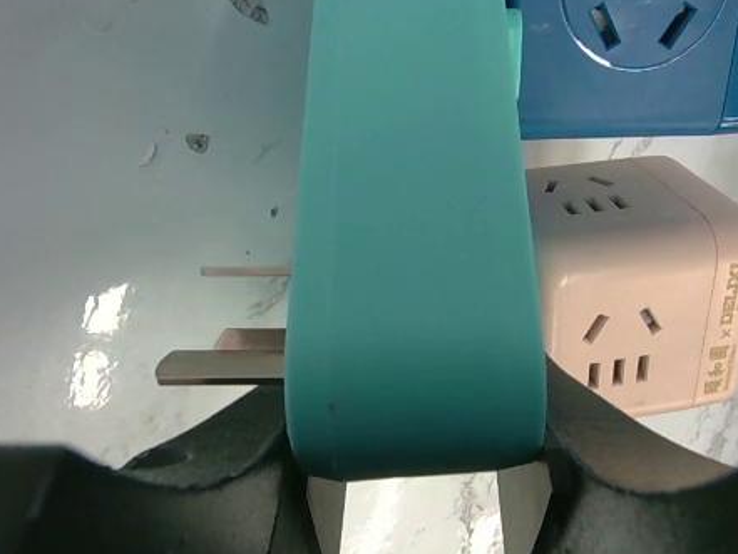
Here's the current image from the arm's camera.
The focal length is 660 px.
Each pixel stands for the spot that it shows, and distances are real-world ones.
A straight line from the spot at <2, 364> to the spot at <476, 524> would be 21.0 cm long.
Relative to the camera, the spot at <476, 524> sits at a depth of 29.1 cm.
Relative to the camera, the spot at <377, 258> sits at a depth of 8.7 cm.
